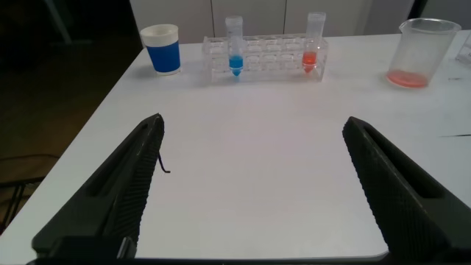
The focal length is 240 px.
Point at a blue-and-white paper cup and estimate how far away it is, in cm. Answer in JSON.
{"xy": [159, 35], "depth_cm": 46.8}
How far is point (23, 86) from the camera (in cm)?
222.0
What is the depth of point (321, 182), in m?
0.30
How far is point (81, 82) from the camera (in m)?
2.23
